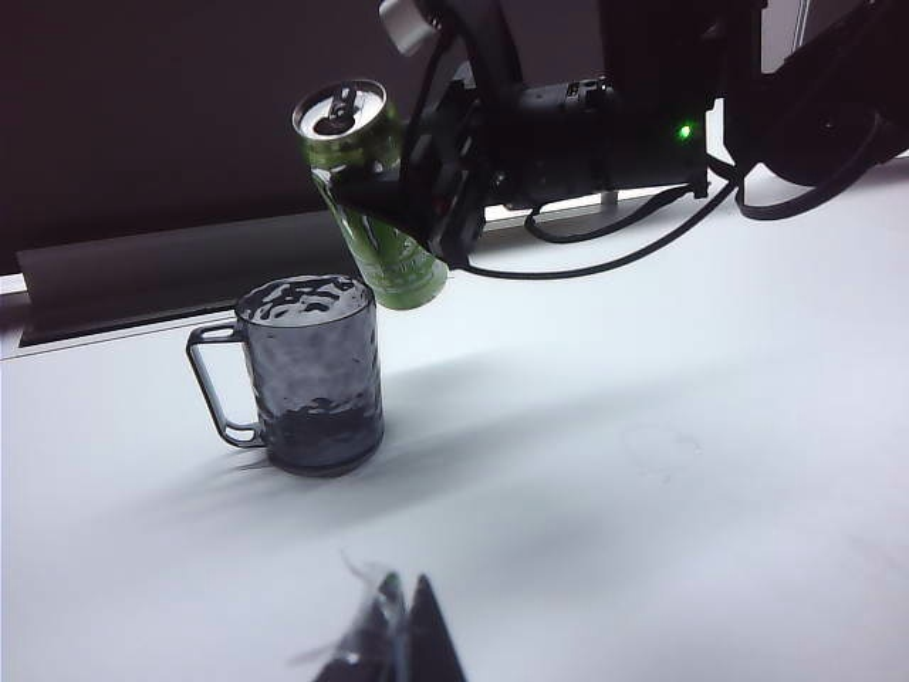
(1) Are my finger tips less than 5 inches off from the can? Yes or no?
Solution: No
